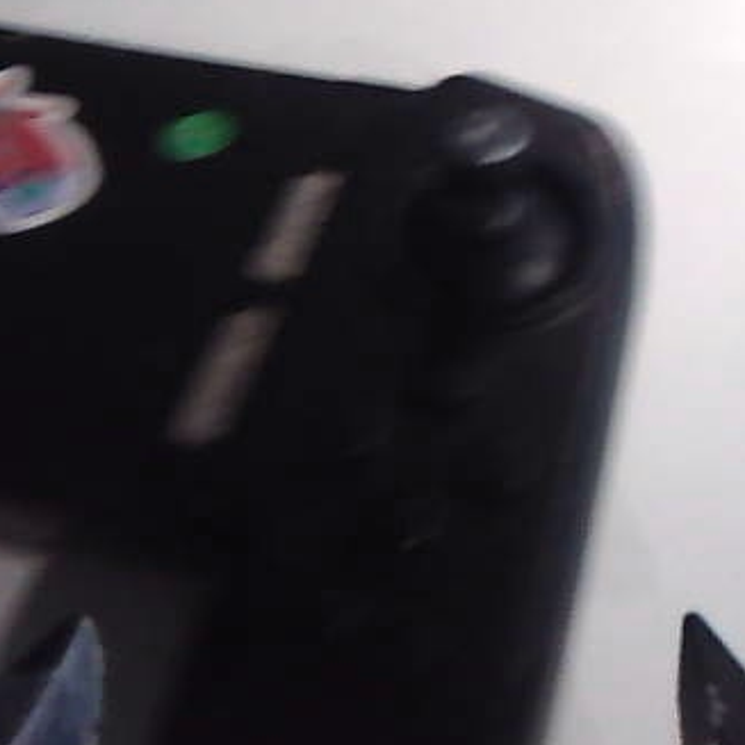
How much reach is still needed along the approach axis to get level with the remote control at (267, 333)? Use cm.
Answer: 5.2 centimeters
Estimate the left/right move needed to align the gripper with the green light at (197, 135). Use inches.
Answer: left 1.5 inches
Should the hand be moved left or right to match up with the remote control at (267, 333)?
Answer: left
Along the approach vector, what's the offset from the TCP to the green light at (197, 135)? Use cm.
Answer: 8.8 centimeters
